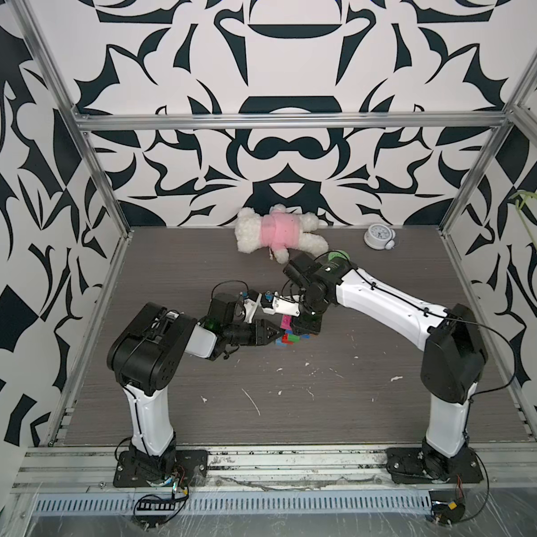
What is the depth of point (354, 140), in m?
1.018
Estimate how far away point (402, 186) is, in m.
1.147
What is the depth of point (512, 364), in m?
0.954
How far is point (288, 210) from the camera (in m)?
1.213
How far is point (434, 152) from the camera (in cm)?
105.6
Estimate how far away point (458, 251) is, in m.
1.218
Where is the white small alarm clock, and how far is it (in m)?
(380, 236), 1.160 m
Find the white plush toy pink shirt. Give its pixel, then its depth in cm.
(279, 230), 109.8 cm
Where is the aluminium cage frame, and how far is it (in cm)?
(534, 488), 73.5 cm
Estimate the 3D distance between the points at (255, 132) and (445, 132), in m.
0.556
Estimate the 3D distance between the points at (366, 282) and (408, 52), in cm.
62.7
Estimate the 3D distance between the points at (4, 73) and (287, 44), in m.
0.651
